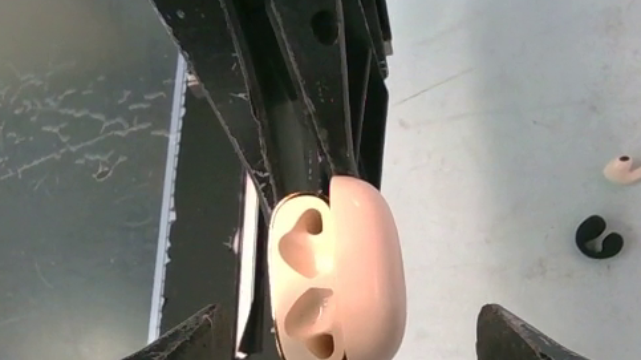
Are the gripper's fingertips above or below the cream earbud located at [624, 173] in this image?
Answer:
Below.
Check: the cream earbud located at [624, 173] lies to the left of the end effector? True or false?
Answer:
False.
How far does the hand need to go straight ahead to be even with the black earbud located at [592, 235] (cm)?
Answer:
About 13.8 cm.
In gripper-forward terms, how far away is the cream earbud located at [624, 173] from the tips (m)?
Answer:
About 0.169 m.
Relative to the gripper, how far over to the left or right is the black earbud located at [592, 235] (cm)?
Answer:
Right by 14.1 cm.
